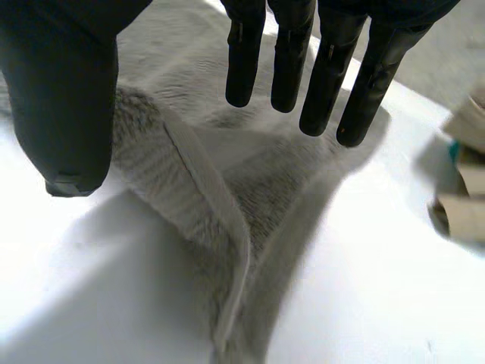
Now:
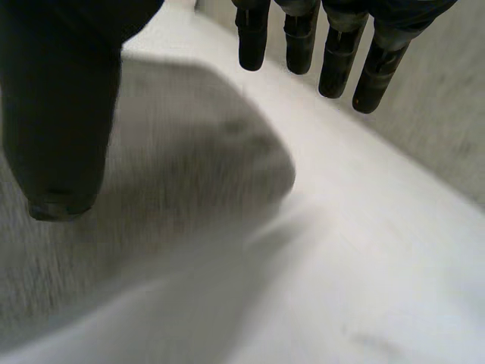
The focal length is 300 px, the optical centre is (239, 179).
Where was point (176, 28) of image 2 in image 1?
out of view
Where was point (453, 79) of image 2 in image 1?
out of view
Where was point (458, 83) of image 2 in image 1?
out of view
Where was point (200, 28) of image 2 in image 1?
out of view
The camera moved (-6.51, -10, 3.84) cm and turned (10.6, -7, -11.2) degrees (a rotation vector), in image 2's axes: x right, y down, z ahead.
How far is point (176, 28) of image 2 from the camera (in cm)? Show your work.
Same point in image 1: out of view, so can't triangulate
Depth ≈ 62.2 cm
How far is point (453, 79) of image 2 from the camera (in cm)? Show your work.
Same point in image 1: out of view, so can't triangulate
Depth ≈ 54.1 cm
